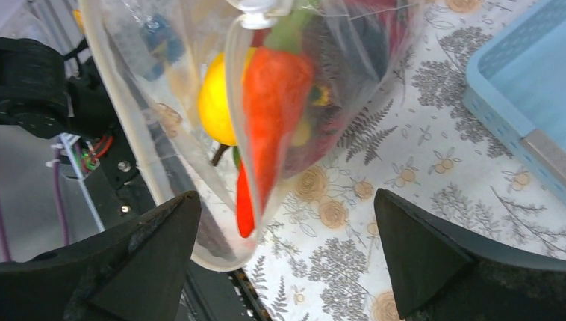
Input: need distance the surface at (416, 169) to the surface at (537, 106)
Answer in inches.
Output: ~4.6 in
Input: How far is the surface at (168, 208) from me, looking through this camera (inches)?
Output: ~4.6 in
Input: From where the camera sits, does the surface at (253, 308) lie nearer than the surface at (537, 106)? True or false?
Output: False
